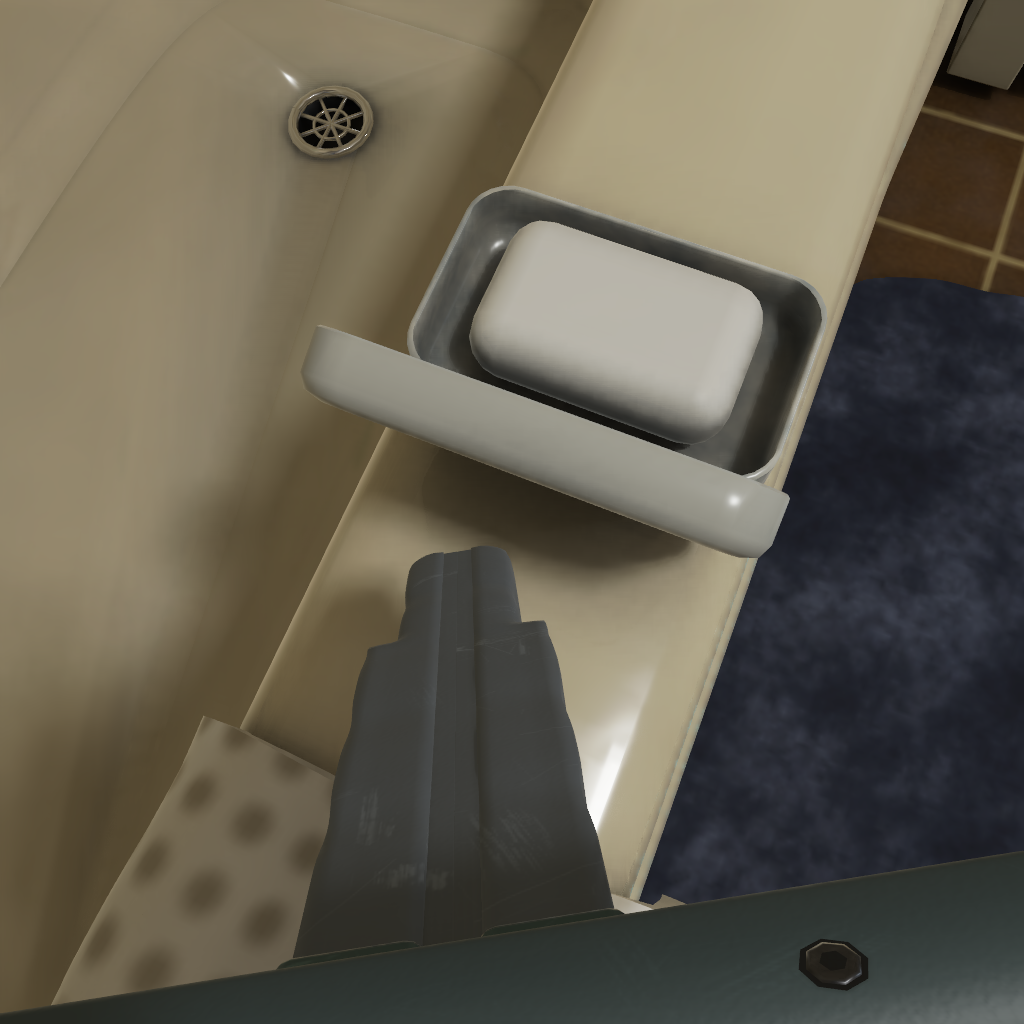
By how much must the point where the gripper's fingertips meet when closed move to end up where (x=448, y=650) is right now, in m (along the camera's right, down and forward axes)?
(0.000, 0.003, -0.052)

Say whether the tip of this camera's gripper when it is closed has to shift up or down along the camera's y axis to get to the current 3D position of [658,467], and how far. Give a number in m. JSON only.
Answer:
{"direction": "up", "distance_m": 0.029}

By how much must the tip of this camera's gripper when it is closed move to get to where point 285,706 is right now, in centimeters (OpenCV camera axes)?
(-5.6, 3.7, 6.9)

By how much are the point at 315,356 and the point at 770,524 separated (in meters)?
0.106

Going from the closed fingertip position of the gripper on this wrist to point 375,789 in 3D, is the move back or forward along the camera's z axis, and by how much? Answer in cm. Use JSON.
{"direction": "back", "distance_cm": 9.0}

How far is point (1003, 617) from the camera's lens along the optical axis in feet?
2.103

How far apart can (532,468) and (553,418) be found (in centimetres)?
1.2

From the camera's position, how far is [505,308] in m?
0.276

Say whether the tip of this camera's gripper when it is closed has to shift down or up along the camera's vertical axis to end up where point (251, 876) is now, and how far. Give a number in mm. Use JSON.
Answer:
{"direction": "down", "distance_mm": 75}

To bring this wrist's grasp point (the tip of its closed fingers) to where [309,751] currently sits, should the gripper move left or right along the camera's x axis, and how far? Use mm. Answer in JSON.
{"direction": "left", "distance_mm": 48}

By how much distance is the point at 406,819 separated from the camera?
0.110 metres

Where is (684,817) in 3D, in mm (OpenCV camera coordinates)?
(111, 197, 610)

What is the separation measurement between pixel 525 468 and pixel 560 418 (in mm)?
13

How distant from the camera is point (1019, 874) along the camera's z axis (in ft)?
0.238

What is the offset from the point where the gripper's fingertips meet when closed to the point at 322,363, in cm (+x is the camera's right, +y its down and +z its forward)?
(-3.2, -5.3, 0.4)

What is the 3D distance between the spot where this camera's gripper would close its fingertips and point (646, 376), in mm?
97

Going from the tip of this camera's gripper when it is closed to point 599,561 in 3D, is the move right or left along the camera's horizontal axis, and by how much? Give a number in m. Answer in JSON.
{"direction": "right", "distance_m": 0.036}

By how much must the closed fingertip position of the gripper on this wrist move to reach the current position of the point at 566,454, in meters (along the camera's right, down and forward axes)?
(0.021, -0.032, -0.006)

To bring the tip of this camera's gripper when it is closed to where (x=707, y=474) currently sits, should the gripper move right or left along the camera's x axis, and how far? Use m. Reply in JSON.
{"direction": "right", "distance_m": 0.050}

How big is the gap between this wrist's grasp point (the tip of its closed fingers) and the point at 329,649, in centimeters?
8.7
